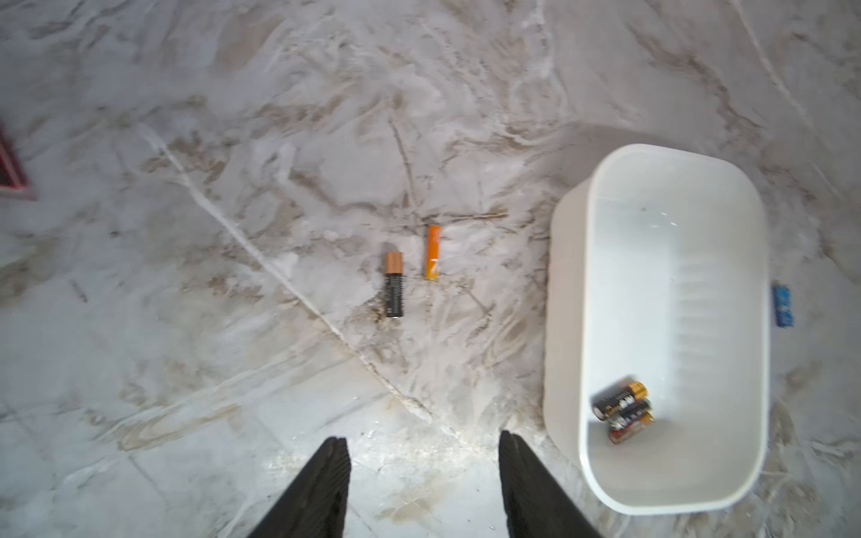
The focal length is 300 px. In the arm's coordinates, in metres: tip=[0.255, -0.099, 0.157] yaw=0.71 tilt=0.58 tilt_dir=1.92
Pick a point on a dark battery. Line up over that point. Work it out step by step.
Dark battery: pixel (620, 436)
Spot straight below the gripper: (383, 363)
Error right in the picture ≈ 0.211 m
Error up in the picture ≈ -0.066 m
Picture right, in the arm's axes = (cos(yaw), sin(yaw)) = (cos(0.71), sin(0.71)) = (0.758, 0.652)
Picture up, in the arm's axes = (-sin(yaw), cos(yaw)) = (-0.652, 0.758)
Move = error right × picture right + error up × picture up = 0.211 × (0.758, 0.652) + (-0.066) × (-0.652, 0.758) = (0.203, 0.088) m
Target = tip + move = (0.255, -0.099) + (0.203, 0.088) = (0.458, -0.011) m
Distance to move = √(0.203² + 0.088²) = 0.221 m
Lined up to begin with (within 0.02 m)? 0.221 ≥ 0.02, so no
